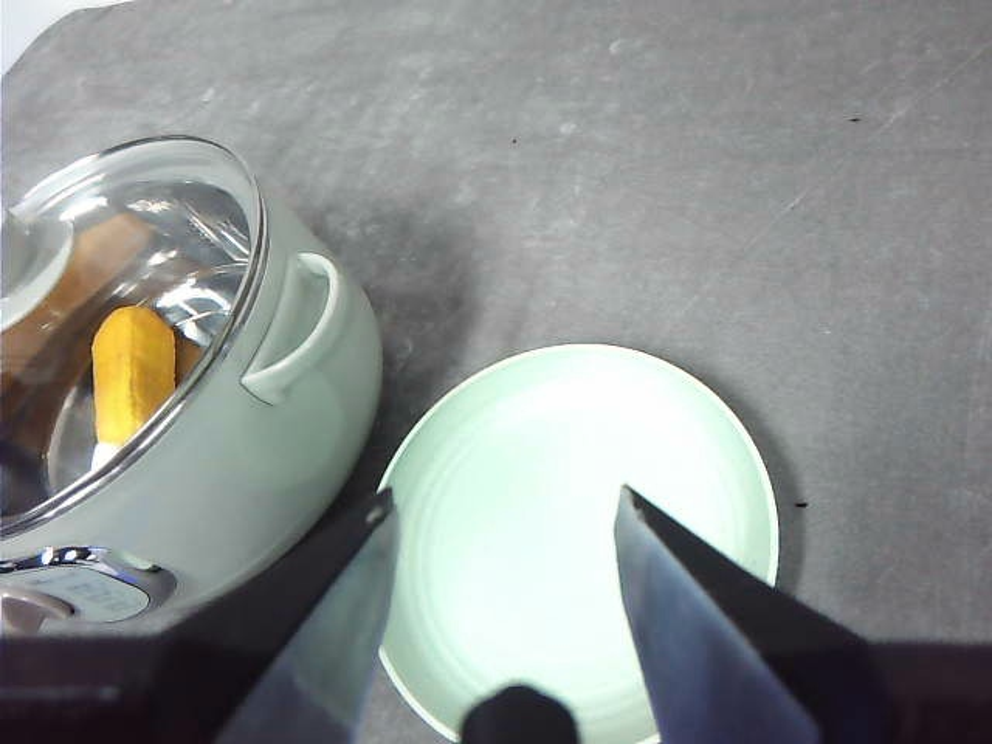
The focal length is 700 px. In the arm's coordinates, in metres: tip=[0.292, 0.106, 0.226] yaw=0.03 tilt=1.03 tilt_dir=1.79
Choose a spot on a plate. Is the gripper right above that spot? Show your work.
Plate: pixel (574, 513)
Spot straight below the gripper: (648, 715)
Error right in the picture ≈ -0.026 m
Error up in the picture ≈ 0.092 m
Picture right, in the arm's axes = (cos(yaw), sin(yaw)) = (cos(0.03), sin(0.03)) = (1.000, 0.030)
Picture up, in the arm's axes = (-sin(yaw), cos(yaw)) = (-0.030, 1.000)
Move = error right × picture right + error up × picture up = -0.026 × (1.000, 0.030) + 0.092 × (-0.030, 1.000) = (-0.029, 0.091) m
New position = tip + move = (0.292, 0.106) + (-0.029, 0.091) = (0.263, 0.197) m
Distance to move = √((-0.029)² + 0.091²) = 0.096 m
Lined up (within 0.02 m)? 0.096 ≥ 0.02, so no
